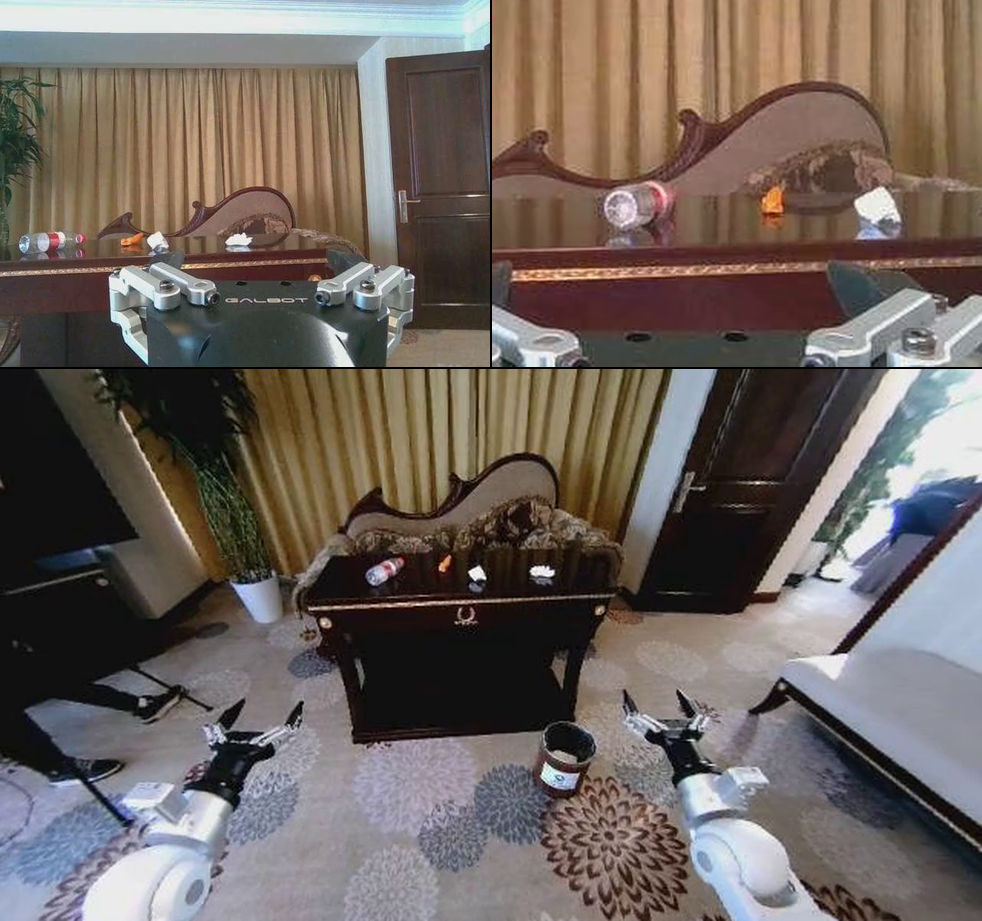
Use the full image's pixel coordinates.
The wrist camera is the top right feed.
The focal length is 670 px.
(1) What is the distance between the camera and the bottle seen at column 636, row 202? Tell me briefly.
Solution: Approximately 0.98 m.
(2) how far the bottle seen at column 636, row 202 from pixel column 804, row 107
Tell me briefly.
Solution: About 1.71 m, straight-line.
(3) What is the depth value of pixel column 763, row 103? Answer in a sentence.
Solution: It's about 2.61 m away.
(4) How far away from the viewer does pixel column 741, row 201 sit? Tell me briefly.
Solution: 1.26 m.
